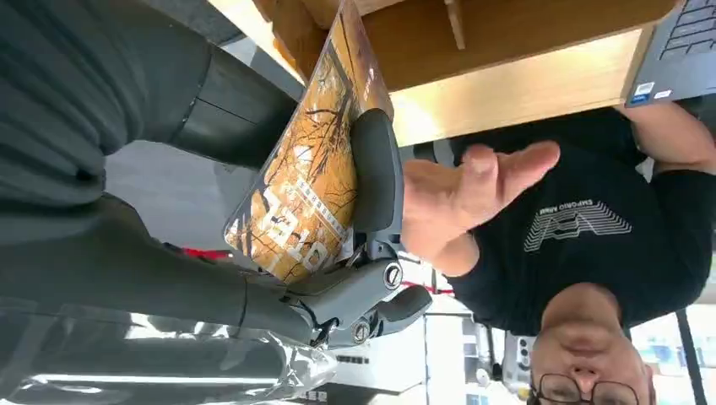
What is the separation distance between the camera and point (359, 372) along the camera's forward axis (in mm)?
5339

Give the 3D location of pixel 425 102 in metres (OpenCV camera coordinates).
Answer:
(0.093, -0.142, 0.505)

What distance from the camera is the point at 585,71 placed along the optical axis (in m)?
0.424

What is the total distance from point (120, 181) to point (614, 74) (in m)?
3.469

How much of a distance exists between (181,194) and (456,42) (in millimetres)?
3487

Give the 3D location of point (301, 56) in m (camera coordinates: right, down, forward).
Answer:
(-0.037, -0.096, 0.234)

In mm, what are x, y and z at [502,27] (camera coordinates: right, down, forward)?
(79, -98, 199)

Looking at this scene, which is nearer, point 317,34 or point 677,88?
point 317,34

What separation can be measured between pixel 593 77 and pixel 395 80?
34.3 centimetres

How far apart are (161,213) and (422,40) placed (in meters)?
4.168

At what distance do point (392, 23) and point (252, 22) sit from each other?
188 millimetres

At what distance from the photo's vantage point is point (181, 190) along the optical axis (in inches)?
125.74

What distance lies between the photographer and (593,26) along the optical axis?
178 millimetres

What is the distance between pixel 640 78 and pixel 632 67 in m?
0.023

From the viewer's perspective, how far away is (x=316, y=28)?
0.253 m

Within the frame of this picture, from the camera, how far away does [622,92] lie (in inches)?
18.21

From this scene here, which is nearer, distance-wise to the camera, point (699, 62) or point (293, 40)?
point (293, 40)

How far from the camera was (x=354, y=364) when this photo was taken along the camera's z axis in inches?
213.12

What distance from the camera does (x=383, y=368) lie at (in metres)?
5.265

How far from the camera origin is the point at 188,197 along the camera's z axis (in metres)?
3.338
